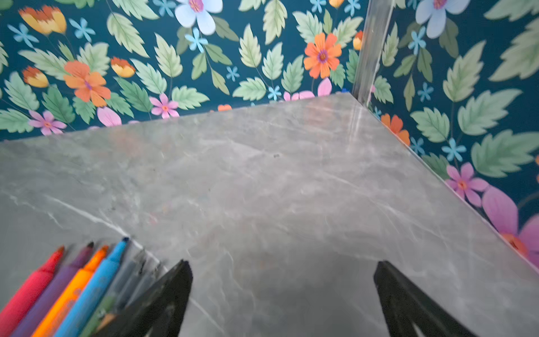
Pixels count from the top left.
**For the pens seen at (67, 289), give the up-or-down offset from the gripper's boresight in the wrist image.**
down: 8.5 cm

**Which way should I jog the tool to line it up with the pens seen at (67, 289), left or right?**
left

